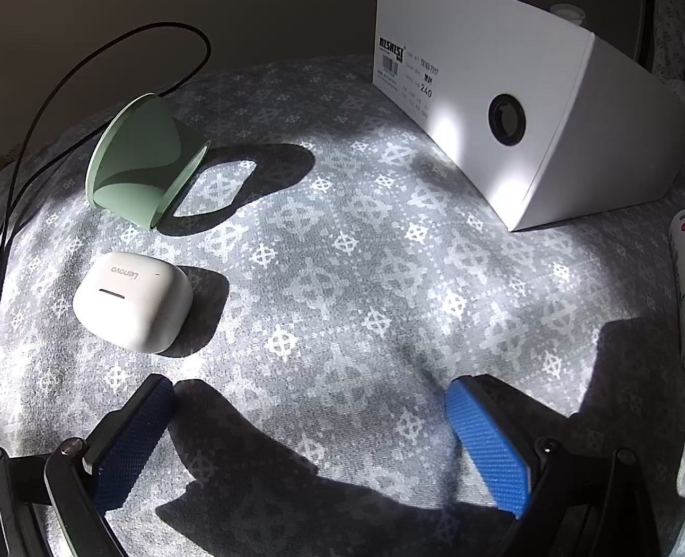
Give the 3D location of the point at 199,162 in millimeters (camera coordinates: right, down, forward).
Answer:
(-83, -70, 174)

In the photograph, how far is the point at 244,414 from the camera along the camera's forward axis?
97mm

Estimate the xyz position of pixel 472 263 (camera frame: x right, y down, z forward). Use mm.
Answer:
(58, -7, 140)

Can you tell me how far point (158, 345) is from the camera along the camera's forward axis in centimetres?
10.0

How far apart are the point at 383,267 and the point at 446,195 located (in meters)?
0.064

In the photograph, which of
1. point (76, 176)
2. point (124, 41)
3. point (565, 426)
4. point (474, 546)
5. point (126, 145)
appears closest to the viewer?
point (474, 546)

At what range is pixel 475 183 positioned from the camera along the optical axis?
0.177 meters

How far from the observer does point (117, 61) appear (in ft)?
0.745

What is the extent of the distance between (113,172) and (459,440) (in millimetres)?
177

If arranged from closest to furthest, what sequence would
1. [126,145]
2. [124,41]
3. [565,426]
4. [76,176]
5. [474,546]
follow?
[474,546], [565,426], [126,145], [76,176], [124,41]

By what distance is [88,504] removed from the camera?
4.0cm

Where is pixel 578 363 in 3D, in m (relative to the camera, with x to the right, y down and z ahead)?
(0.103, 0.035, 0.113)

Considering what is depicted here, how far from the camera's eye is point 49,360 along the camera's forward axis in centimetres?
9.9

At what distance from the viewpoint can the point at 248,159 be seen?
0.596 feet

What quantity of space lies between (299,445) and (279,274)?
0.067 meters

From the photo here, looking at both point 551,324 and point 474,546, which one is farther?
point 551,324

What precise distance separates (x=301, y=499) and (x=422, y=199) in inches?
5.65

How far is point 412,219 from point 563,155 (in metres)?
0.082

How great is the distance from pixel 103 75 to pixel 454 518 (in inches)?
17.00

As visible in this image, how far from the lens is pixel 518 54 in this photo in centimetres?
11.0

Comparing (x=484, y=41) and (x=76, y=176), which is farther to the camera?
(x=76, y=176)

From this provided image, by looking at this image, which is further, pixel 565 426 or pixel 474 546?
pixel 565 426

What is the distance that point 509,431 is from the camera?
0.072m
